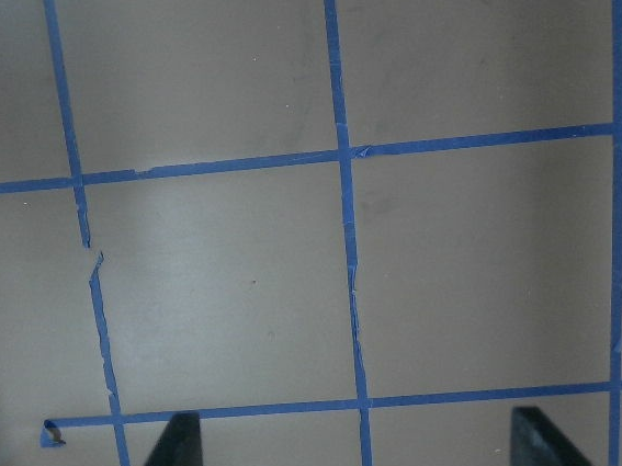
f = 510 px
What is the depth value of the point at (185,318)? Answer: Approx. 48.7 centimetres
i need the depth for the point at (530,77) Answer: Approx. 43.1 centimetres
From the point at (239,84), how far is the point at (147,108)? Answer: Approx. 8.5 centimetres
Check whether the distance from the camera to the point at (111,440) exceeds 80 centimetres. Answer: No
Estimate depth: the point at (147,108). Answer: Approx. 45.4 centimetres
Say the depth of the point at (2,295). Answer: Approx. 49.4 centimetres
